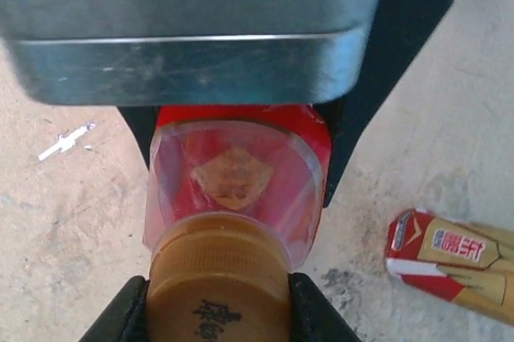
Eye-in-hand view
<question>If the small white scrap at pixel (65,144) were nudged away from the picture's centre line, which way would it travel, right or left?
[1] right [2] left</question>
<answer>2</answer>
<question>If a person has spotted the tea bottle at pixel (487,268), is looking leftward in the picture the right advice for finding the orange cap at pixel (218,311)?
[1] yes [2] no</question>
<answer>1</answer>
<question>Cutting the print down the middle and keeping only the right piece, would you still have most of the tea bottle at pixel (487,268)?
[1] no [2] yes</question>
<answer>2</answer>
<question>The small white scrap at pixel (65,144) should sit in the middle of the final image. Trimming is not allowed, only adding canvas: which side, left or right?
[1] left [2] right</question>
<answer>1</answer>
